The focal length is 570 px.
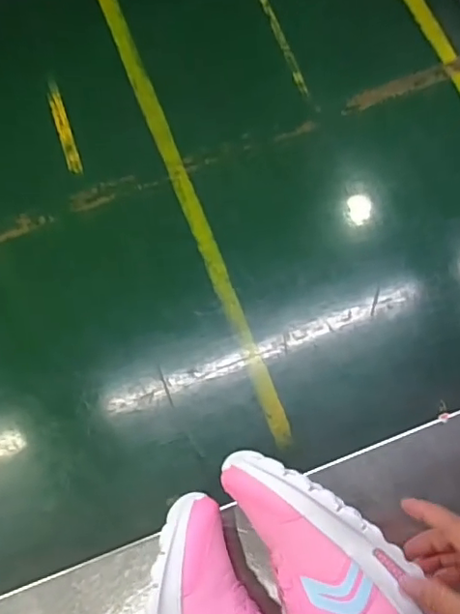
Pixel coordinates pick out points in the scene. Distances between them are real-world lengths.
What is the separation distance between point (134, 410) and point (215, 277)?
164mm

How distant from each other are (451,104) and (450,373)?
32.1cm

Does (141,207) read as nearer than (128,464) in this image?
No

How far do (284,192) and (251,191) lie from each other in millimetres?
37

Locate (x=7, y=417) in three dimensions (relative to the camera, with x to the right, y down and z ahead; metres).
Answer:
(-0.225, 0.115, 0.585)

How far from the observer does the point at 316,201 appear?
660 millimetres

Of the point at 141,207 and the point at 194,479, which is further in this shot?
the point at 141,207

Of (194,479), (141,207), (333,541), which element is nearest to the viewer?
(333,541)

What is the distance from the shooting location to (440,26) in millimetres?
733

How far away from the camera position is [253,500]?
439 millimetres

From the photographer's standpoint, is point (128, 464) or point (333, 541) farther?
point (128, 464)

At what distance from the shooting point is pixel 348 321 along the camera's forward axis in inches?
23.38

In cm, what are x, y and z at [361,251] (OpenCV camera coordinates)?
(14.6, -5.7, 64.0)

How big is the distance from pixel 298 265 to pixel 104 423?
264mm

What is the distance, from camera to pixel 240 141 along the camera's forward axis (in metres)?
0.690

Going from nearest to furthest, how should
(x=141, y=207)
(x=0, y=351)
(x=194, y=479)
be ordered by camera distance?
(x=194, y=479) → (x=0, y=351) → (x=141, y=207)

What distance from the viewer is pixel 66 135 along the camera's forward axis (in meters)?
0.709

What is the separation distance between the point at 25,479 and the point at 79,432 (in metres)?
0.068

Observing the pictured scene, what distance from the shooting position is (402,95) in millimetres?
700

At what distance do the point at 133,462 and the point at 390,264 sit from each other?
0.343 meters

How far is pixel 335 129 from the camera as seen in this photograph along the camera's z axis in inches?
27.03

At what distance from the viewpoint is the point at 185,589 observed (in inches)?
15.61

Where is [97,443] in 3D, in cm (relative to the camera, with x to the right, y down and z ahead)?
(-13.2, 13.9, 56.8)
